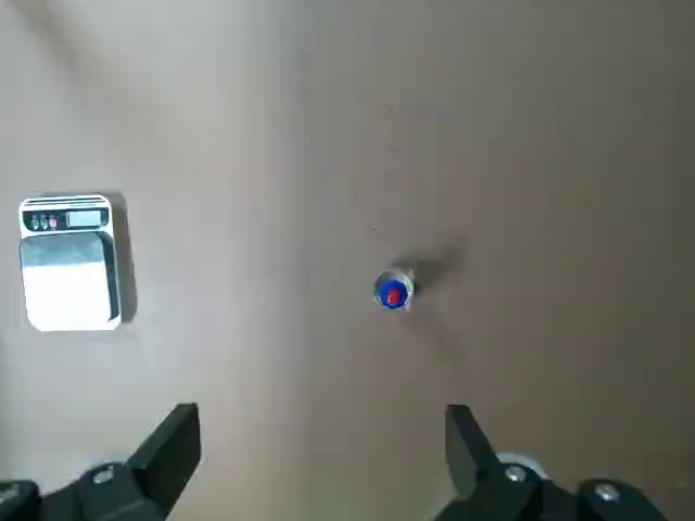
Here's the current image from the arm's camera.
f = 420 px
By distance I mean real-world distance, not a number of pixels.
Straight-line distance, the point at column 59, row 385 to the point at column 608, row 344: 848 mm.
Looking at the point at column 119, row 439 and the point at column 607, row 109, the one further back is the point at column 119, row 439.
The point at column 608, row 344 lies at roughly 600 mm from the camera.
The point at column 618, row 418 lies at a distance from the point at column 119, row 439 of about 768 mm.
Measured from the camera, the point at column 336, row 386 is 637 mm away.
